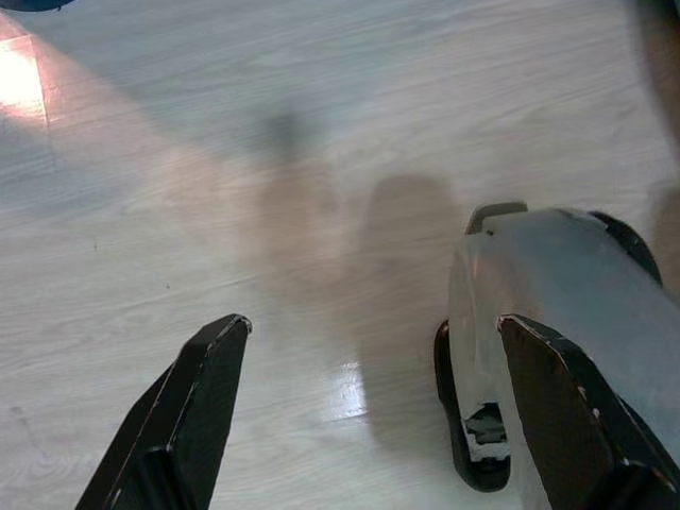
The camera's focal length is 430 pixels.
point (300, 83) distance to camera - 22 inches
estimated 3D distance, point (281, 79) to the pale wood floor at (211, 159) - 5 inches
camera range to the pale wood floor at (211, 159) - 22 inches
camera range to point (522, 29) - 22 inches
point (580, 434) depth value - 3 inches
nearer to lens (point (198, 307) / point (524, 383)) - point (524, 383)
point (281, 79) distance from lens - 22 inches
